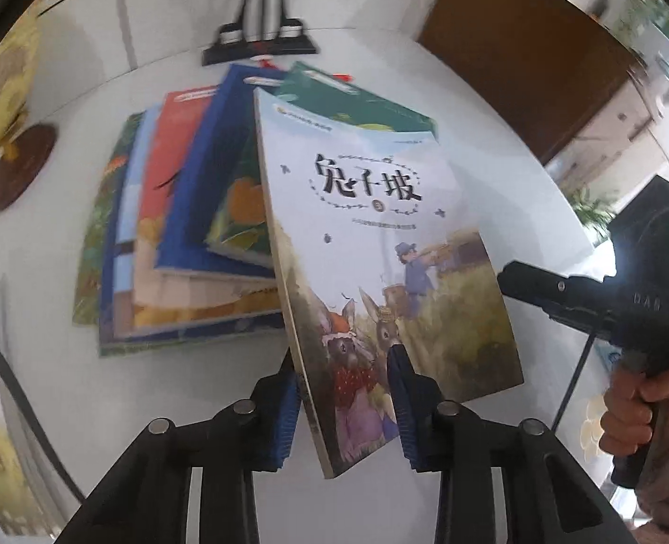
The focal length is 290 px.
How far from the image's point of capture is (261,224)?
0.507ft

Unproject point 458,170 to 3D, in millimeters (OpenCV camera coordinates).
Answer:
(128, -106, 269)

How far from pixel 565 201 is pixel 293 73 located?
1.258 feet

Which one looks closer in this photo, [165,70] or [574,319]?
[574,319]

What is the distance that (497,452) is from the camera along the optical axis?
59 mm

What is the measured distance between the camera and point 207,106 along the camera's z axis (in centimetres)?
20.6

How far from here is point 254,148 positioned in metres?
0.170

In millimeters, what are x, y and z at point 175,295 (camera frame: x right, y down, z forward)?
(-91, 13, 147)

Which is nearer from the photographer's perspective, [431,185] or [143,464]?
[143,464]

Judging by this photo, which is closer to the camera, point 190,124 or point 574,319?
point 574,319

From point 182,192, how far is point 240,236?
0.057 metres

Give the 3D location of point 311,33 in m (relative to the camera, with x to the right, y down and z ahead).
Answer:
(-0.042, -0.383, 0.348)

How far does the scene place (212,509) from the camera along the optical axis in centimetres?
4.1

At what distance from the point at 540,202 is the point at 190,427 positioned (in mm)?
393

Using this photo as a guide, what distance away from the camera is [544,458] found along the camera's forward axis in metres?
0.047

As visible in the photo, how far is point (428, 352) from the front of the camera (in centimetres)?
15.9

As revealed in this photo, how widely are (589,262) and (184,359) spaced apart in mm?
448

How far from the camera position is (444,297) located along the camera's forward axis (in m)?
0.173

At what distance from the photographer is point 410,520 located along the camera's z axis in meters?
0.140

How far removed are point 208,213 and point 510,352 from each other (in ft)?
0.684

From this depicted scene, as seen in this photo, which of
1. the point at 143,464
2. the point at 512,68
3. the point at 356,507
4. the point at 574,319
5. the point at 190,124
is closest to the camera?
the point at 143,464

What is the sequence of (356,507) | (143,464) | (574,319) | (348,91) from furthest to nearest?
(348,91) > (574,319) > (356,507) > (143,464)

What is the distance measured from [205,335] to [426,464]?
13.9 centimetres
